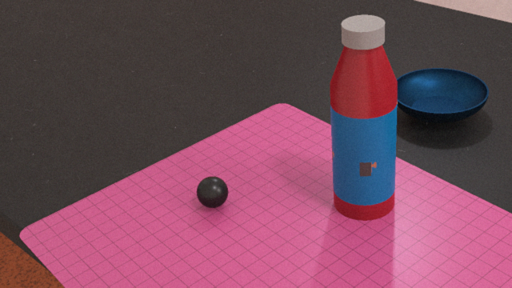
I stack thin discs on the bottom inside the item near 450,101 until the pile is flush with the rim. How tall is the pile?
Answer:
About 21 mm.
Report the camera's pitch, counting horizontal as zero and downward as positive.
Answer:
About 32 deg.
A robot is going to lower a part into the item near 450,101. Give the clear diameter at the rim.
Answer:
About 87 mm.
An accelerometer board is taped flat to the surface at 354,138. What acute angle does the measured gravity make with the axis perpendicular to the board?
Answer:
About 90 deg.
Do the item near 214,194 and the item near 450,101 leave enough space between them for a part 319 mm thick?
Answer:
Nope.
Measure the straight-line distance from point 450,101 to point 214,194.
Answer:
About 268 mm.
